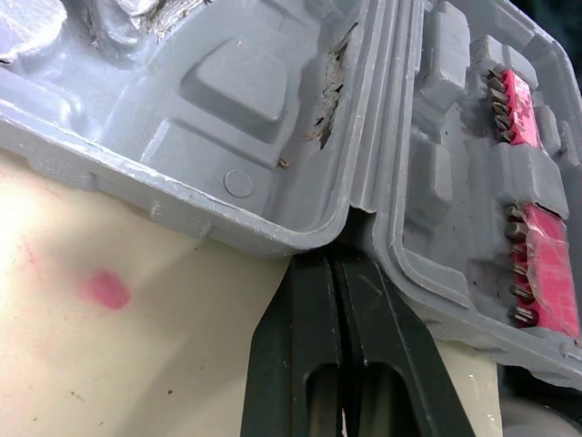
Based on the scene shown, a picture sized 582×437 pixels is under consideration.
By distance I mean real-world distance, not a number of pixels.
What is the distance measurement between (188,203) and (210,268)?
0.079 feet

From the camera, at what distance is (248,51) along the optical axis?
0.351ft

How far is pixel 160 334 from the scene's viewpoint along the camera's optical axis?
0.076 meters

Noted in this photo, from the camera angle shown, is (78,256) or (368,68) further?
(368,68)

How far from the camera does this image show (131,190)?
6.9cm

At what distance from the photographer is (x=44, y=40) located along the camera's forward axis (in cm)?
7.5

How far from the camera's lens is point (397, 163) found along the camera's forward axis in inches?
3.78

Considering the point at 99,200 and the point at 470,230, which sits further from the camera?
the point at 470,230

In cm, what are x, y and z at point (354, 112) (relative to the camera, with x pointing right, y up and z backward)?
(1.7, 3.0, -9.8)

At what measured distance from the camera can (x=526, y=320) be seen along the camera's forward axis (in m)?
0.110

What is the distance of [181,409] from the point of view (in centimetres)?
7.3

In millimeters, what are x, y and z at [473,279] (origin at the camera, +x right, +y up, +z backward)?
(60, -19, -119)

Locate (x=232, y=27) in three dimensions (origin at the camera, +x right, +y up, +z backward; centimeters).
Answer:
(-1.9, 6.2, -11.2)

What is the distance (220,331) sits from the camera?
82 millimetres

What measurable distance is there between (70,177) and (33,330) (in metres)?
0.030

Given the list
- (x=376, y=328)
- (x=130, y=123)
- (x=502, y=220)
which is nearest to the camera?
(x=376, y=328)

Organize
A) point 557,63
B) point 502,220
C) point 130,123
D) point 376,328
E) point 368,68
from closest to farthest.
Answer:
point 376,328 < point 130,123 < point 368,68 < point 502,220 < point 557,63

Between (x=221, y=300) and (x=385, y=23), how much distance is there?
111 mm

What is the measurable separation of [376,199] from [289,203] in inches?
0.90

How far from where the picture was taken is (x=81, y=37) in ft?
0.273

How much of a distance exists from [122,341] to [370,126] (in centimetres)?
8.1

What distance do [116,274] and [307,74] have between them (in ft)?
0.283

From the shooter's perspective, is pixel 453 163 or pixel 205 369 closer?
pixel 205 369
